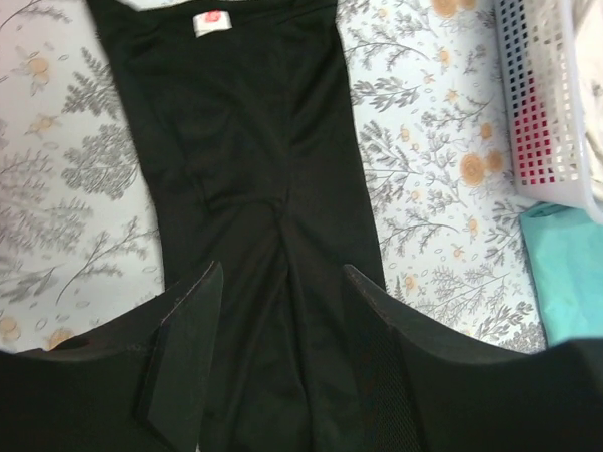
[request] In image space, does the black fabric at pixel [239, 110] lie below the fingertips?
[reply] No.
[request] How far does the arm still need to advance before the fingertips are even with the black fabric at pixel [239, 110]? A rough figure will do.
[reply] The along-axis distance from the fingertips to the black fabric at pixel [239, 110] works out to 22 centimetres.
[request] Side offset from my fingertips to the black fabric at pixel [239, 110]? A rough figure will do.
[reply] To line the gripper up with the black fabric at pixel [239, 110], it needs to move 4 centimetres to the left.
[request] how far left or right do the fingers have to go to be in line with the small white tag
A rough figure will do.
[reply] To be in line with the small white tag, the fingertips should slide 6 centimetres to the left.
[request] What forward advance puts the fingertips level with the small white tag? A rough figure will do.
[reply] The remaining forward travel before the fingers are even with the small white tag is 28 centimetres.
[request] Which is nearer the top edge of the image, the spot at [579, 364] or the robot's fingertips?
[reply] The robot's fingertips are nearer the top of the image than the spot at [579, 364].
